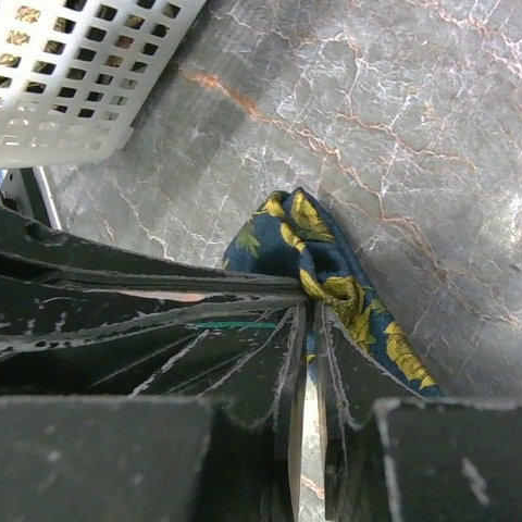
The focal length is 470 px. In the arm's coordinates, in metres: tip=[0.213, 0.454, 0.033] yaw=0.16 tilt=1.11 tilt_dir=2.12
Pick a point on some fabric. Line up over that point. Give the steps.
Fabric: at (287, 244)
Spot straight below the gripper: (350, 314)
Gap right in the picture ~ -0.007 m
Gap up in the picture ~ 0.023 m
Picture right, in the arm's axes = (cos(yaw), sin(yaw)) = (cos(0.16), sin(0.16)) = (0.987, 0.159)
Picture up, in the arm's axes = (-sin(yaw), cos(yaw)) = (-0.159, 0.987)
Move = gap right * picture right + gap up * picture up = -0.007 * (0.987, 0.159) + 0.023 * (-0.159, 0.987) = (-0.011, 0.022) m
New position = tip + move = (0.213, 0.454) + (-0.011, 0.022) = (0.202, 0.476) m
Length of the move = sqrt((-0.011)**2 + 0.022**2) = 0.025 m
Lined up before moving (within 0.02 m)? 0.025 >= 0.02, so no
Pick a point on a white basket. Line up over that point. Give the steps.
White basket: at (8, 82)
Spot straight below the gripper: (350, 314)
Gap right in the picture ~ -0.117 m
Gap up in the picture ~ 0.094 m
Picture right, in the arm's axes = (cos(yaw), sin(yaw)) = (cos(0.16), sin(0.16)) = (0.987, 0.159)
Picture up, in the arm's axes = (-sin(yaw), cos(yaw)) = (-0.159, 0.987)
Move = gap right * picture right + gap up * picture up = -0.117 * (0.987, 0.159) + 0.094 * (-0.159, 0.987) = (-0.130, 0.074) m
New position = tip + move = (0.213, 0.454) + (-0.130, 0.074) = (0.083, 0.528) m
Length of the move = sqrt((-0.130)**2 + 0.074**2) = 0.150 m
Lined up before moving (within 0.02 m)? 0.150 >= 0.02, so no
